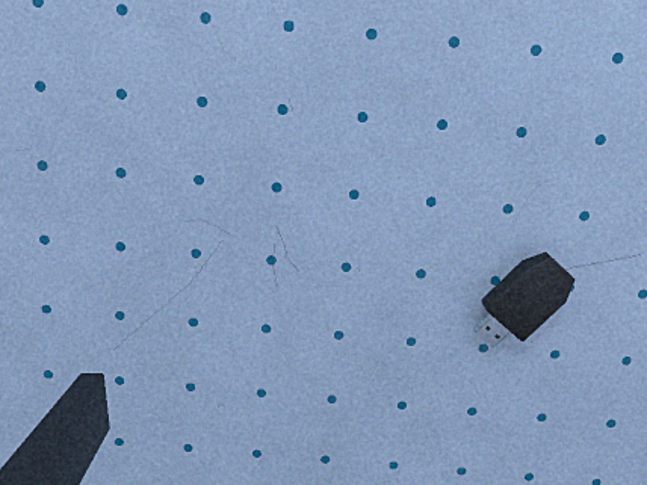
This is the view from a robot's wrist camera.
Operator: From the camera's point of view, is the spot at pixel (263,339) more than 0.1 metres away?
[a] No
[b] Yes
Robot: [b]
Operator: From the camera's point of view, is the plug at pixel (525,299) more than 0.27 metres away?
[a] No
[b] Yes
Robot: [a]
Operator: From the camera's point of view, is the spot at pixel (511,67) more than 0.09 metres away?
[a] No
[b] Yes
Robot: [b]
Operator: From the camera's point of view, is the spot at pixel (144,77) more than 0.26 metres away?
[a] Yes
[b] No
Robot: [b]
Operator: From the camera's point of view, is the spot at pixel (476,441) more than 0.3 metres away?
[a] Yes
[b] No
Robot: [b]
